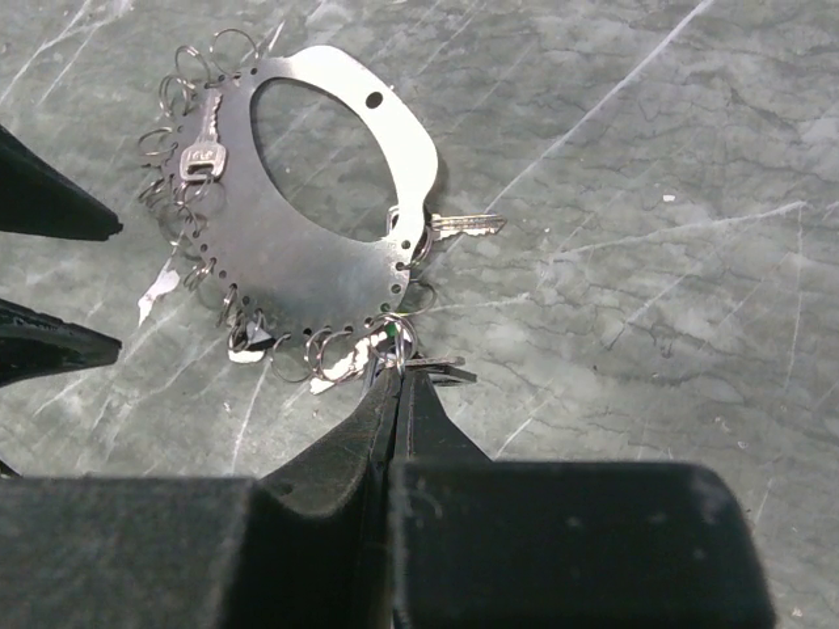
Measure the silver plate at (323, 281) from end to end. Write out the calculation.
Real span ≈ 14.1 cm
Edge pixels: (294, 333), (337, 50)
Span in pixels = √((337 - 294)² + (333 - 50)²) = 286 px
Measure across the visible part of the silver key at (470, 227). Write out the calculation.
Real span ≈ 3.2 cm
Edge pixels: (430, 227), (502, 227)
Span in pixels = 502 - 430 = 72 px
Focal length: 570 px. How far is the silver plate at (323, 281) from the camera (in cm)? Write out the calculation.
Depth = focal length · real span / span in pixels = 570 · 14.1 / 286 = 28.1 cm
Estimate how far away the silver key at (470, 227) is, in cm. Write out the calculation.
Depth = focal length · real span / span in pixels = 570 · 3.2 / 72 = 25.3 cm
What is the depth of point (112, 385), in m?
0.291
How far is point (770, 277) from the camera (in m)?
0.208
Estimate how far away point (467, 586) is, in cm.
2.9
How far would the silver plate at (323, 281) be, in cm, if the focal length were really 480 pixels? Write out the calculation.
Depth = focal length · real span / span in pixels = 480 · 14.1 / 286 = 23.7 cm
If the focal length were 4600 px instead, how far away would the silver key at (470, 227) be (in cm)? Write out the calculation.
Depth = focal length · real span / span in pixels = 4600 · 3.2 / 72 = 204.4 cm
